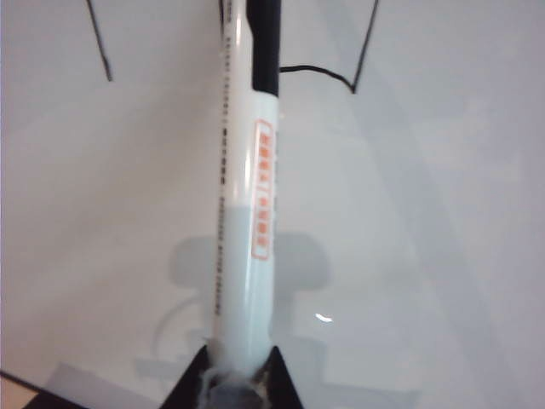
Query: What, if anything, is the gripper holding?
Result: The gripper is holding a white marker-like stick with a black end.
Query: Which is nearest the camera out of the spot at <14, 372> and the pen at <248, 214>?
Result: pen at <248, 214>
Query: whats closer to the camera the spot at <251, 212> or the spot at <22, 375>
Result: spot at <251, 212>
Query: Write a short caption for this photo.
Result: Drawing black lines on a white surface
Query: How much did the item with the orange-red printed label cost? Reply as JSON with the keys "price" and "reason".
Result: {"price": null, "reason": "The photo doesn't show what it cost, so I can't tell."}
